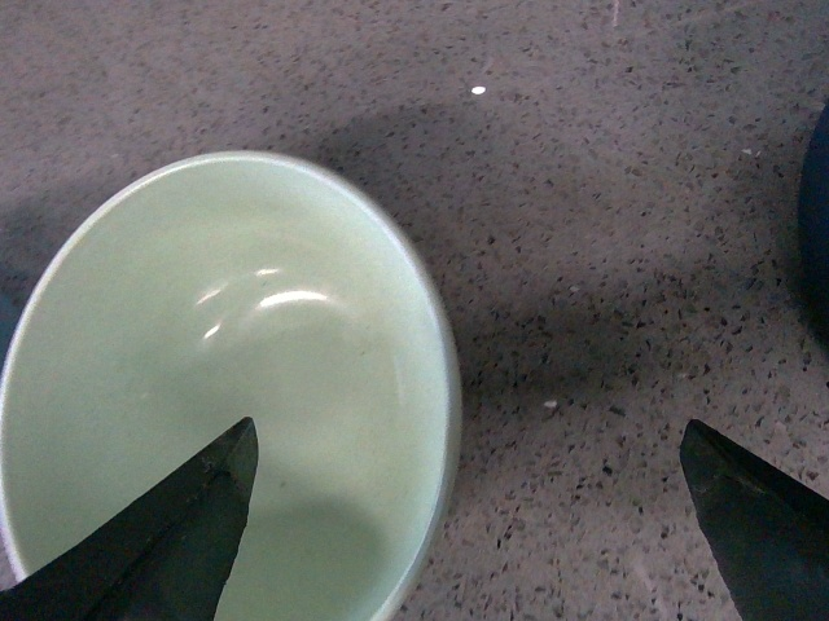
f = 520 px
Determine how far the end effector tips are from the green bowl at x=240, y=285. Use a full sentence. Measured from the fingertips, the green bowl at x=240, y=285 is 10 centimeters away.
